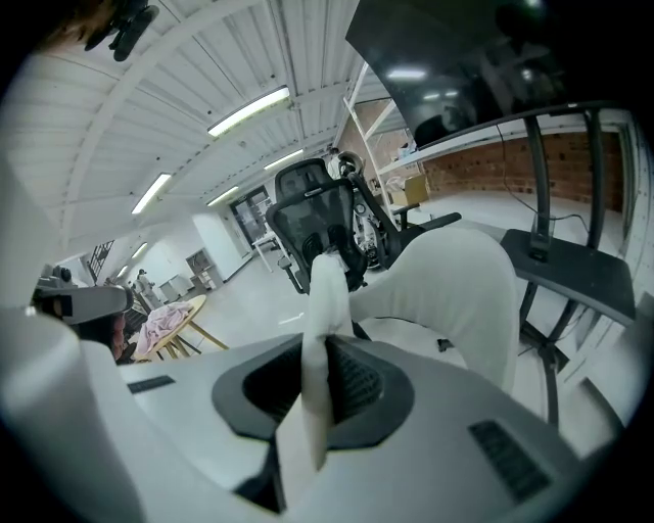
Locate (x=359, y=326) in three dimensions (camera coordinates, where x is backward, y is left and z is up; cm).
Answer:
(-51.3, -14.1, -23.2)

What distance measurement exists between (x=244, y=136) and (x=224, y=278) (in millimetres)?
3862

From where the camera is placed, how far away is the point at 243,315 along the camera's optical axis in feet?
6.768

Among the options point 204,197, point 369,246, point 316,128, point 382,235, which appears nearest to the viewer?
point 382,235

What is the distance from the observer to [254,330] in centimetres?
161.8

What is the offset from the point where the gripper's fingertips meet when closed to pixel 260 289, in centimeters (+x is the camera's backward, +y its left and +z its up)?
(-259.9, 107.7, -47.2)

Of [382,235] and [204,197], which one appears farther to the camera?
[204,197]

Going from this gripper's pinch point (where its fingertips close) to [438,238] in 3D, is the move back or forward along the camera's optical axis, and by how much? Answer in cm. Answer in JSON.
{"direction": "forward", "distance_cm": 18.6}

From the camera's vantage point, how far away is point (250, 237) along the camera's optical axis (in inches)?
210.14

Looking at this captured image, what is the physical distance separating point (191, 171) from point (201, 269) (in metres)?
2.869

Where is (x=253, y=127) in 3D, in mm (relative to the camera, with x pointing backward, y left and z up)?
(-2059, 1131, 2327)

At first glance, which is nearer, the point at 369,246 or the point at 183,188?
the point at 369,246

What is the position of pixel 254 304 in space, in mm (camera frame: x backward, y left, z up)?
(-2222, 984, -674)

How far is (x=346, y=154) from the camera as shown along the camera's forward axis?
0.769 meters

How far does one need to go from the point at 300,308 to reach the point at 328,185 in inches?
51.78

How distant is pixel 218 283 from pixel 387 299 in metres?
5.020

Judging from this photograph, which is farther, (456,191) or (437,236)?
(456,191)

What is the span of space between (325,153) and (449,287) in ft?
19.765

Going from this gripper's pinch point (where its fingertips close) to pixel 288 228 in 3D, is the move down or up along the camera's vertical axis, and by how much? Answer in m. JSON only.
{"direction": "up", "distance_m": 0.225}

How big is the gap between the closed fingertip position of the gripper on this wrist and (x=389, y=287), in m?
0.376

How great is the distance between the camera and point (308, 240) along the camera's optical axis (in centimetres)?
89.3

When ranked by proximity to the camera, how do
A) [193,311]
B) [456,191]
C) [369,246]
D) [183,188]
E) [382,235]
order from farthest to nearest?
[183,188] > [369,246] > [456,191] > [382,235] > [193,311]

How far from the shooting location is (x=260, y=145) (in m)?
3.086

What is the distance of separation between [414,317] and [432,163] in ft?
6.306

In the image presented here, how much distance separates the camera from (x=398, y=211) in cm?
118.7

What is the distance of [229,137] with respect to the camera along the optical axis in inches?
81.00

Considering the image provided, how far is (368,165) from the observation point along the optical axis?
299.1cm
